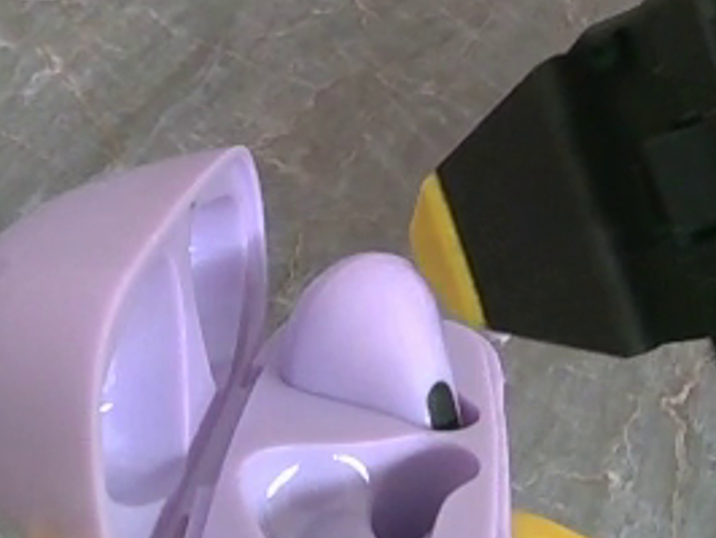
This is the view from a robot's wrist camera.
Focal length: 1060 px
1. Rotate the picture 90 degrees clockwise: which edge, top or bottom, is the lid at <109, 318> now closer to?
top
2. If the image is turned a quarter turn clockwise, does the earbud at <359, 340> end up higher or lower than the lid?
lower
3. If the purple case at <138, 426> gets towed away from the middle of the image, which side goes first, right or left?
left
4. To move the purple case at <138, 426> off the picture by the shortest route, should it be slid right or left?
left
